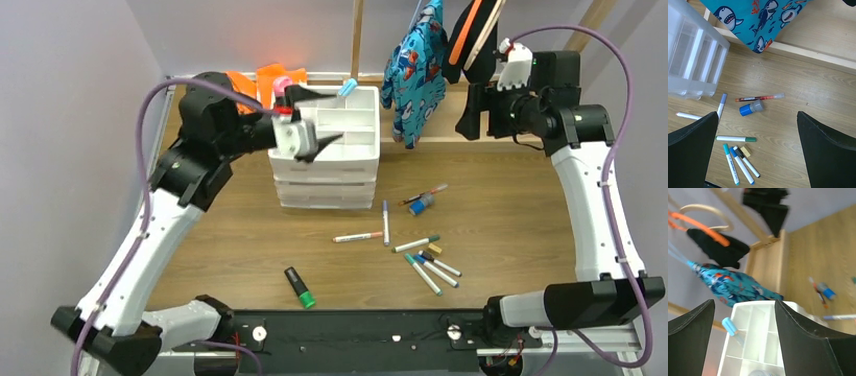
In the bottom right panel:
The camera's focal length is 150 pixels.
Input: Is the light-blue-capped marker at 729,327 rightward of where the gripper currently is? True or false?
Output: false
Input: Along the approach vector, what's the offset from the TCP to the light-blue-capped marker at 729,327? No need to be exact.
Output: around 0.07 meters
